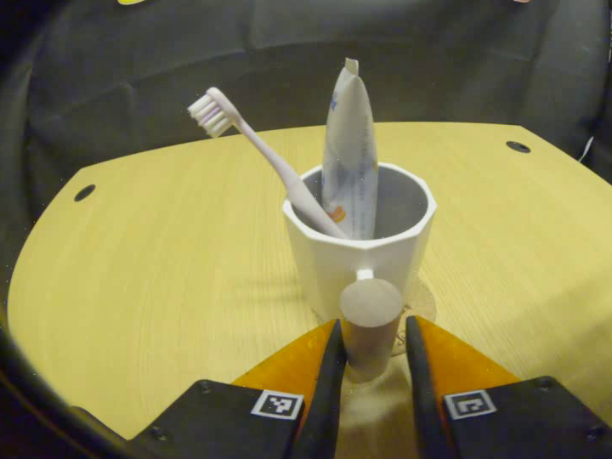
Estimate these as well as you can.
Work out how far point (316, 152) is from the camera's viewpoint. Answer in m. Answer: Maybe 0.458 metres.
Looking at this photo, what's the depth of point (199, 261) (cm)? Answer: I'd say 28.4 centimetres.
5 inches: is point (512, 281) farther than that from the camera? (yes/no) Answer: yes
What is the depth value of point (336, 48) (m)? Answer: Approximately 0.443 metres.
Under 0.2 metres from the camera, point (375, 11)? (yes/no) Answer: no
